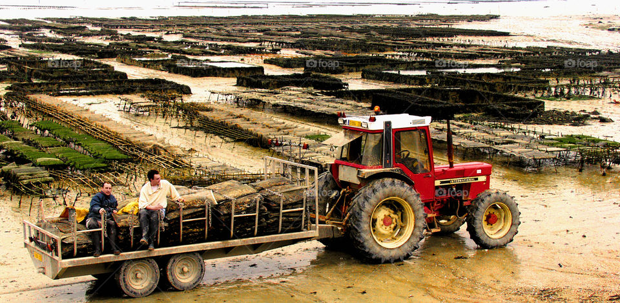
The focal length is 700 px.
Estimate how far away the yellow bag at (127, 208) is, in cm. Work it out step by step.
Opposite edges: (117, 211), (138, 210)
Physical size ~ 30.4 cm
Size in the image = sqrt((138 - 117)**2 + (211 - 210)**2) = 21 px
Depth = focal length * physical size / size in the image = 700 * 30.4 / 21 = 1013.3 cm
